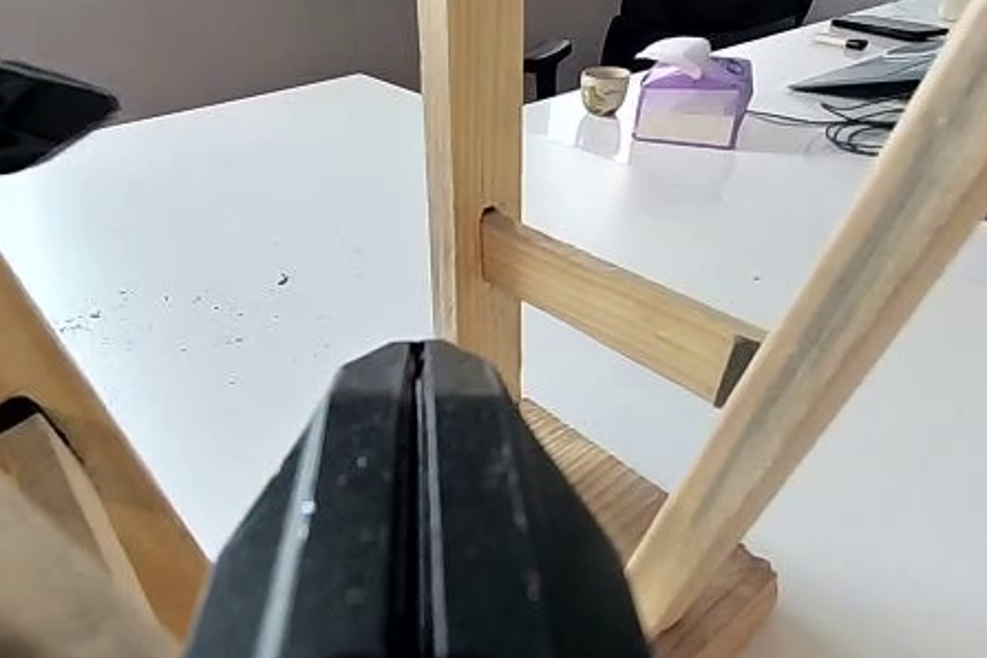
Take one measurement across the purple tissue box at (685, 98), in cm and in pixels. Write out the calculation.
Actual span ≈ 10.3 cm
Edges: (640, 93), (748, 105)
Apparent span = √((748 - 640)² + (105 - 93)²) = 109 px
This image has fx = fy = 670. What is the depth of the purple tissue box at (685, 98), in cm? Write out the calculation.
Distance from the camera = focal length × actual span / apparent span = 670 × 10.3 / 109 = 63.3 cm
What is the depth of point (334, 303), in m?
0.46
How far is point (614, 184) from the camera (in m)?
0.61
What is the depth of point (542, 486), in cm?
7.1
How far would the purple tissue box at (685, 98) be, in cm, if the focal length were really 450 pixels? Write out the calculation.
Distance from the camera = focal length × actual span / apparent span = 450 × 10.3 / 109 = 42.5 cm
